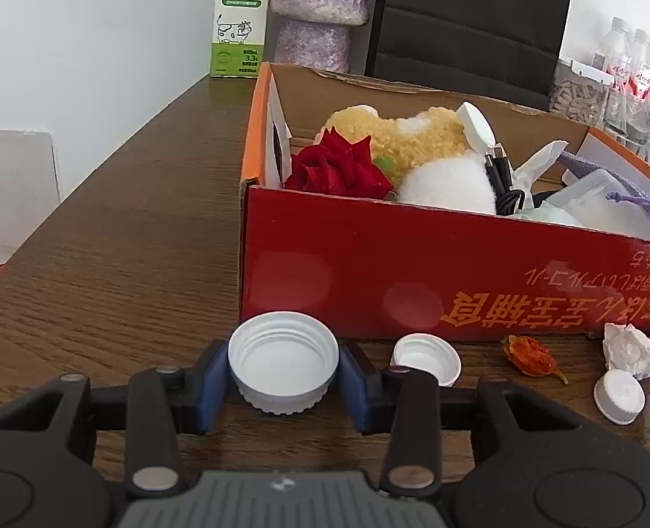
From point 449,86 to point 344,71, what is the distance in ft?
0.474

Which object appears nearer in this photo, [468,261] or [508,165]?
[468,261]

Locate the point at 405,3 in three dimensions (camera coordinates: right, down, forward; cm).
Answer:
(11.0, -32.7, 47.8)

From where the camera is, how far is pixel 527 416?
0.086m

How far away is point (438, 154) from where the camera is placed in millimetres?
220

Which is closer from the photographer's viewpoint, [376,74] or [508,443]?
[508,443]

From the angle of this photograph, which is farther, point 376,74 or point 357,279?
point 376,74

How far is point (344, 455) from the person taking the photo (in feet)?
0.479

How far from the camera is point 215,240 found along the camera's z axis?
0.240m

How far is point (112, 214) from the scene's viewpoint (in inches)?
9.63

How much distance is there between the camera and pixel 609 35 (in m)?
0.536

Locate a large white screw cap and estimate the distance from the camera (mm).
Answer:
(283,355), 143 mm

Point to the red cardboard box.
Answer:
[406, 262]

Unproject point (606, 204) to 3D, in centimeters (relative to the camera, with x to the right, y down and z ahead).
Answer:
(17.0, -3.3, 22.2)

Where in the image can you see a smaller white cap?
(426, 358)

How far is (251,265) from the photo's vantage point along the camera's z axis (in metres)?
0.159

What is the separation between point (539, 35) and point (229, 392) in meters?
0.580

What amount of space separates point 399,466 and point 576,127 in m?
0.422

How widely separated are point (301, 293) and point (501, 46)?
1.674 ft

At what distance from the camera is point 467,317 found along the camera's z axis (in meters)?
0.185
